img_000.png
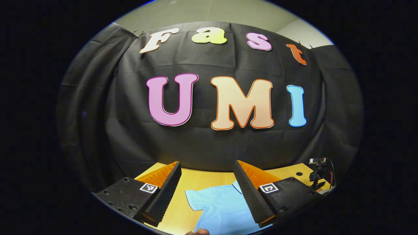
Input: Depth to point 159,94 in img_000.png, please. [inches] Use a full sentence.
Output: From where the picture was taken, point 159,94 in img_000.png is about 19.7 inches away.
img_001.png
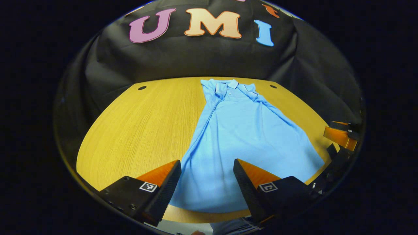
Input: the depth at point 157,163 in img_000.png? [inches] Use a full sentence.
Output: Looking through the camera, point 157,163 in img_000.png is about 23.3 inches away.
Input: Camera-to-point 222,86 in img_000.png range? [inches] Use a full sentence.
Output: Relative to the camera, point 222,86 in img_000.png sits at a depth of 19.2 inches.
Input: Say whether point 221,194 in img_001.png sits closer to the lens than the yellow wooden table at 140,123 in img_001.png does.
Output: Yes.
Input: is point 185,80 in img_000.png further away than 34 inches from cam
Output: No.
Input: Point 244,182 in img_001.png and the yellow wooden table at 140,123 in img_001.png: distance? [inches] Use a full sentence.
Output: The distance from point 244,182 in img_001.png to the yellow wooden table at 140,123 in img_001.png is 12.1 inches.
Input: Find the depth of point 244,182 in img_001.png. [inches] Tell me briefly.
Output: The depth at point 244,182 in img_001.png is 3.7 inches.
